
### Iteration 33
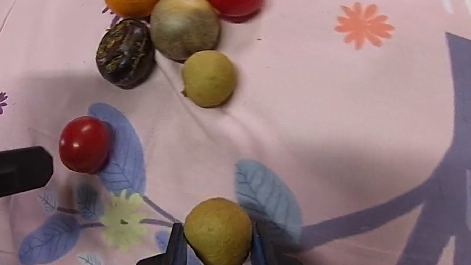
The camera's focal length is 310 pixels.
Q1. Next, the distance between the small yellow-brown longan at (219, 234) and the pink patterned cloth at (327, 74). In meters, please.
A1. 0.097 m


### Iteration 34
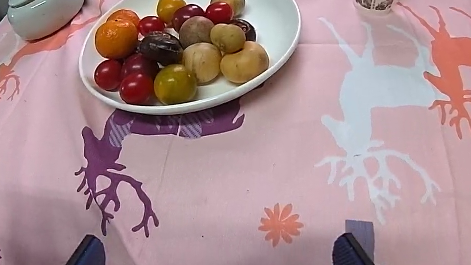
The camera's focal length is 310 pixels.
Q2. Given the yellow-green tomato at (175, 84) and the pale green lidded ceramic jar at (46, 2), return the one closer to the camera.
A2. the yellow-green tomato

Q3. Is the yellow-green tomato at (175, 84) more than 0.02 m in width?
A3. yes

